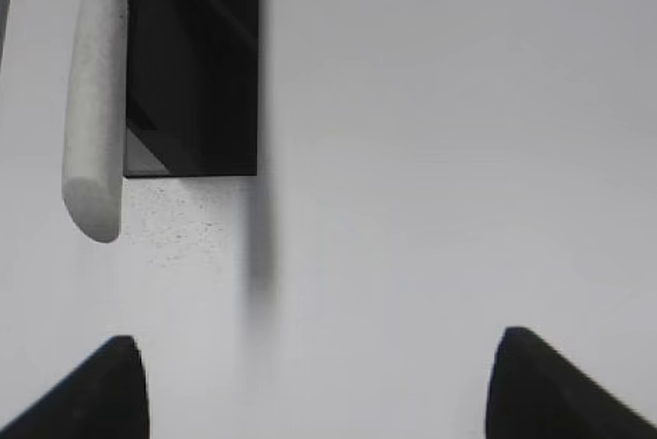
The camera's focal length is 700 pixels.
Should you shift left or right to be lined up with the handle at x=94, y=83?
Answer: left
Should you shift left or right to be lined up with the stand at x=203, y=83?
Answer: left
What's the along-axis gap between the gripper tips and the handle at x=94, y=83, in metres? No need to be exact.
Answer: around 0.17 m
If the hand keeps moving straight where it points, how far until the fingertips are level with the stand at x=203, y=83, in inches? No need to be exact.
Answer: around 12 in
